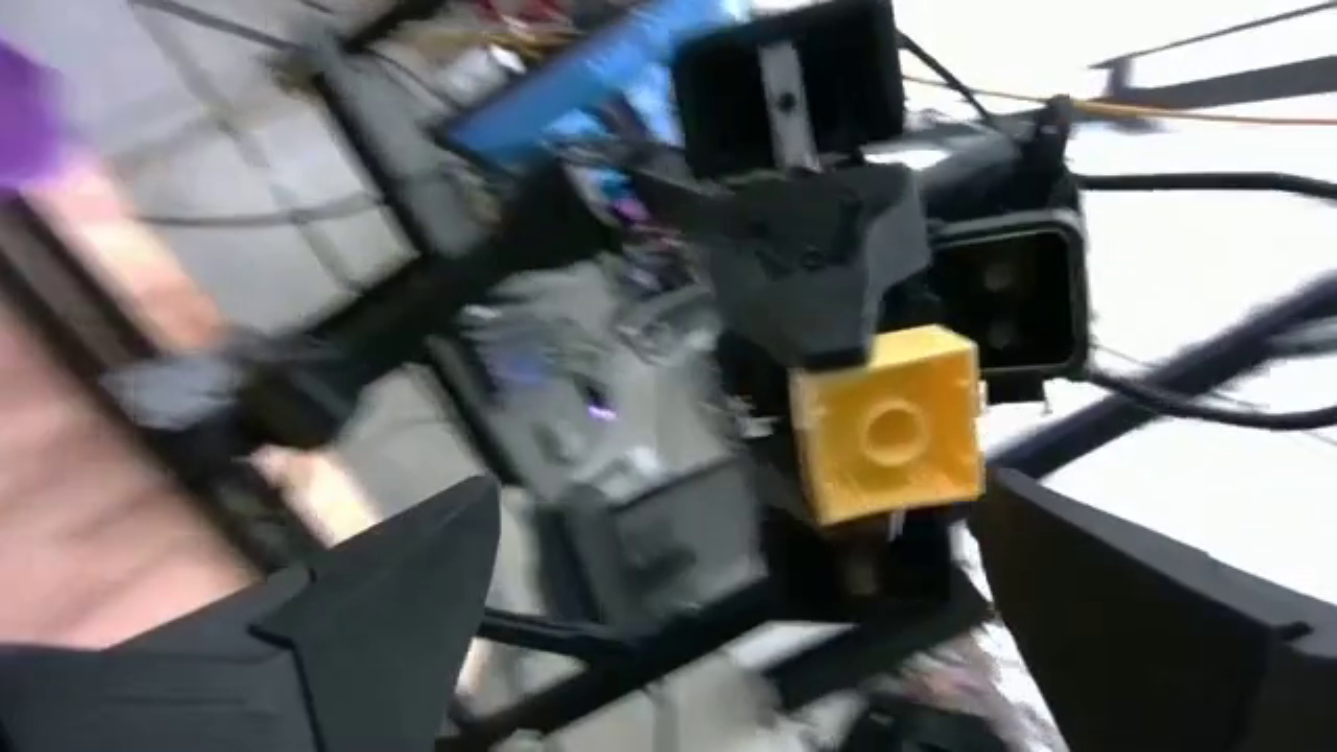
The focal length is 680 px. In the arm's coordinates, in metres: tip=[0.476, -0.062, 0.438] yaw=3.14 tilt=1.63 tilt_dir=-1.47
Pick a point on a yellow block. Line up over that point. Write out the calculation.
Yellow block: pixel (888, 427)
Where the gripper would land: below the image
Error right in the image ~ 0.009 m
Error up in the image ~ 0.017 m
Image right, in the arm's axes = (cos(yaw), sin(yaw)) = (cos(3.14), sin(3.14)) = (-1.000, 0.002)
Image up, in the arm's axes = (-sin(yaw), cos(yaw)) = (-0.002, -1.000)
Move = error right * image right + error up * image up = 0.009 * (-1.000, 0.002) + 0.017 * (-0.002, -1.000) = (-0.009, -0.017) m
Goal = tip + move = (0.476, -0.062) + (-0.009, -0.017) = (0.467, -0.079) m
Length of the move = sqrt((-0.009)**2 + (-0.017)**2) = 0.019 m
Lined up before moving (within 0.02 m)? 0.019 < 0.02, so yes
